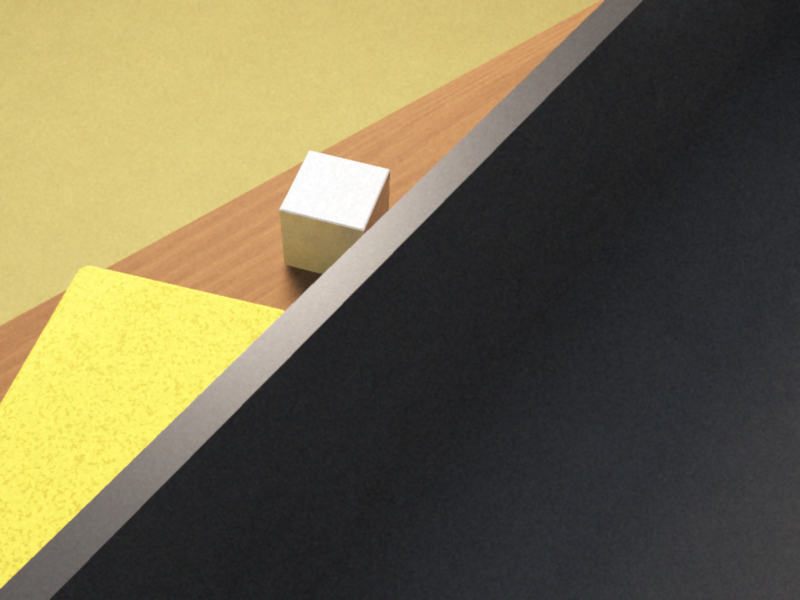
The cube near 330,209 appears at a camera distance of 34.5 centimetres.
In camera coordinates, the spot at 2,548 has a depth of 25.8 centimetres.
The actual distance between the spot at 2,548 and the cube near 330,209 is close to 14.5 centimetres.
